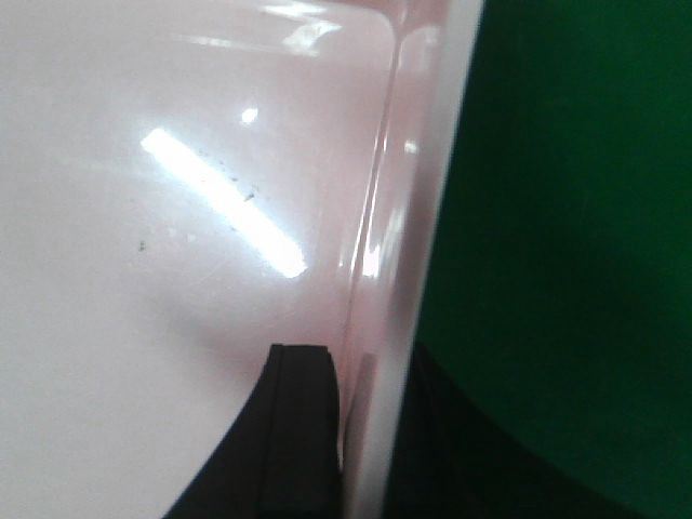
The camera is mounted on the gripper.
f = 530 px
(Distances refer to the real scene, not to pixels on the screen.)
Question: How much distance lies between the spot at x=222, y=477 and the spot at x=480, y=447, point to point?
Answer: 3.5 cm

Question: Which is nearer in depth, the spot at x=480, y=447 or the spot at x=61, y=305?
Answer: the spot at x=480, y=447

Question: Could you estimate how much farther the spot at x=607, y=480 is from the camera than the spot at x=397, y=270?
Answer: 2.9 cm

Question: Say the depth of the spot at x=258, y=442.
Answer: 7.8 cm

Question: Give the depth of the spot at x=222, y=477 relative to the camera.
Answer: 7.1 cm

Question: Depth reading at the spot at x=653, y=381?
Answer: 19.7 cm

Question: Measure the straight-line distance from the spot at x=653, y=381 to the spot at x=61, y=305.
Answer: 21.6 cm

